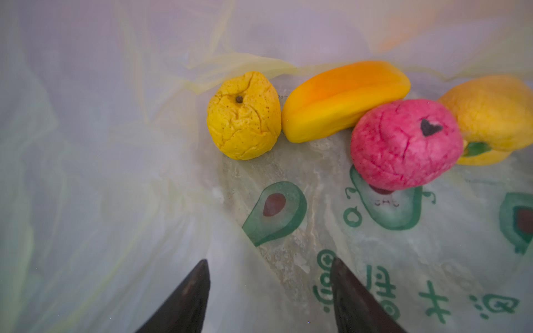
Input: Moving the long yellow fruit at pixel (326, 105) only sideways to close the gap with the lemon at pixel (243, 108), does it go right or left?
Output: left
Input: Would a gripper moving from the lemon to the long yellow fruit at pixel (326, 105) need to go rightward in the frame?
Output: yes
